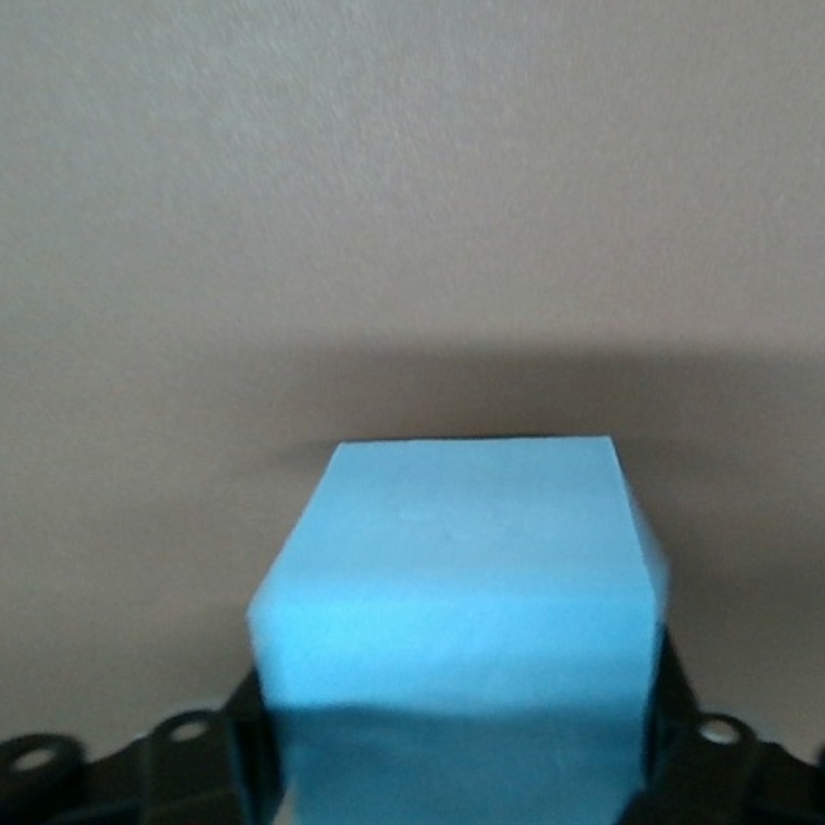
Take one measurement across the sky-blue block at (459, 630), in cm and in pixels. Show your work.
Actual size ~ 6.5 cm
Opposite edges: (250, 630), (660, 630)
Size in the image = 660 - 250 = 410 px
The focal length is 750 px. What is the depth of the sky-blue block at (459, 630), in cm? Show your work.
Depth = focal length * actual size / size in the image = 750 * 6.5 / 410 = 11.9 cm
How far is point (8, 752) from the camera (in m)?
0.102
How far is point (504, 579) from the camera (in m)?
0.119
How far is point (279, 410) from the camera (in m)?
0.172
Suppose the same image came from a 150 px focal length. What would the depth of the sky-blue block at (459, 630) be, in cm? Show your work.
Depth = focal length * actual size / size in the image = 150 * 6.5 / 410 = 2.4 cm
